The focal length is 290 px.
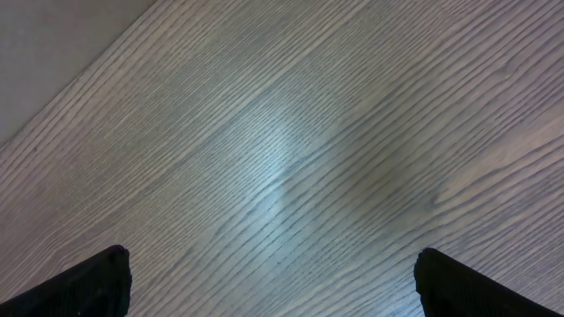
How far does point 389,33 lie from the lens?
302mm

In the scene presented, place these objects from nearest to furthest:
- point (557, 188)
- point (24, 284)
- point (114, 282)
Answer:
point (114, 282) < point (557, 188) < point (24, 284)

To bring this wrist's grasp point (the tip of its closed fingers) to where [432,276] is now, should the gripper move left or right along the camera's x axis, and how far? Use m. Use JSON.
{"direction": "right", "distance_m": 0.046}

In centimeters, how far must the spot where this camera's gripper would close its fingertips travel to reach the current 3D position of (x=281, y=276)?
24.4

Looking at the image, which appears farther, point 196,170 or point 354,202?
point 196,170

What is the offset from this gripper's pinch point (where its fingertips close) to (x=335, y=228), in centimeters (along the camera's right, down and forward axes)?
(6.1, 4.3, 21.6)

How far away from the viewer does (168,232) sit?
33.6 cm

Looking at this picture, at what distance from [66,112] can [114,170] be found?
97 millimetres

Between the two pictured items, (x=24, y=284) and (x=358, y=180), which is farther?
(x=24, y=284)

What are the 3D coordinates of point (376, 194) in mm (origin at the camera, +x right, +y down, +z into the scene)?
(104, 39, 305)

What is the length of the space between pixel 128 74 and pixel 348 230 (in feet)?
1.031

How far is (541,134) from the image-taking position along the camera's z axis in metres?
0.284

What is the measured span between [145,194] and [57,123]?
0.483ft

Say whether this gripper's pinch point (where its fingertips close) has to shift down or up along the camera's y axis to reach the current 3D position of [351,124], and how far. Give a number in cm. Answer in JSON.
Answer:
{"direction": "up", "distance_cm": 7.0}

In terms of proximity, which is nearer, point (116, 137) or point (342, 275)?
point (342, 275)

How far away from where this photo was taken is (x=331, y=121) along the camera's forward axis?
1.019 feet

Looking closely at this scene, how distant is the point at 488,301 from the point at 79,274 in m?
0.098

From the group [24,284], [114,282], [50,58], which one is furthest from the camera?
[24,284]

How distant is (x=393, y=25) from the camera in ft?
0.989

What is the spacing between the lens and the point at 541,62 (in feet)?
0.931

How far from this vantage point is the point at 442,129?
0.972 feet

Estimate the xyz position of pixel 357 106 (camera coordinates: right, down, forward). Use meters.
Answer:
(0.084, -0.054, 0.307)

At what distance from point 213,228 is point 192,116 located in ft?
0.431

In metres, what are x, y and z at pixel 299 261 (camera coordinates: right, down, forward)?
(0.022, 0.115, 0.316)

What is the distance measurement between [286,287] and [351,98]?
0.220m

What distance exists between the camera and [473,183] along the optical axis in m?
0.293

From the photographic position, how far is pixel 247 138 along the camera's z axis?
323 mm
